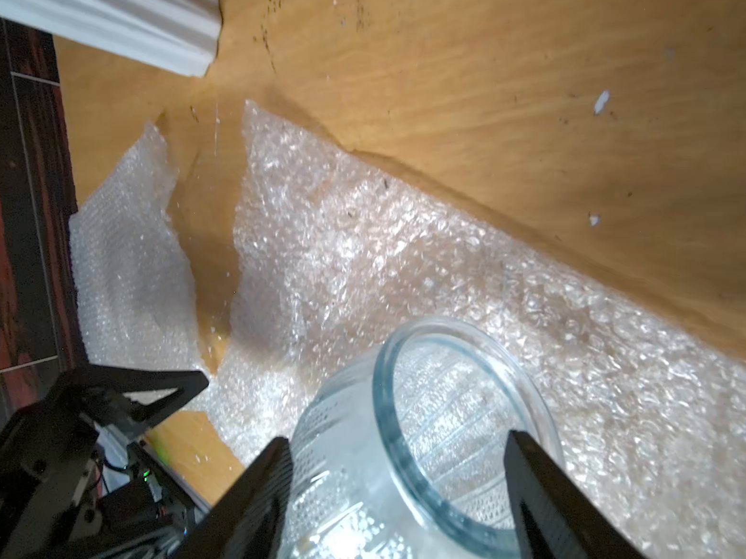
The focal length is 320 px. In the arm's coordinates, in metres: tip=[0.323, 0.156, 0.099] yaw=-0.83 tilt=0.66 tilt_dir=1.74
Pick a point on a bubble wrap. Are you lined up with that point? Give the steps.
Bubble wrap: pixel (705, 456)
Going straight down, the gripper lands at: (482, 357)
Offset right in the image: about 0.087 m
Offset up in the image: about -0.022 m
Image right, in the arm's axes = (cos(yaw), sin(yaw)) = (cos(-0.83), sin(-0.83)) = (0.675, -0.738)
Image up, in the arm's axes = (-sin(yaw), cos(yaw)) = (0.738, 0.675)
Move = offset right * image right + offset up * image up = 0.087 * (0.675, -0.738) + (-0.022) * (0.738, 0.675) = (0.042, -0.079) m
New position = tip + move = (0.323, 0.156) + (0.042, -0.079) = (0.365, 0.077) m
Length of the move = sqrt(0.042^2 + (-0.079)^2) = 0.089 m
Lined up (within 0.02 m)? 0.089 >= 0.02, so no
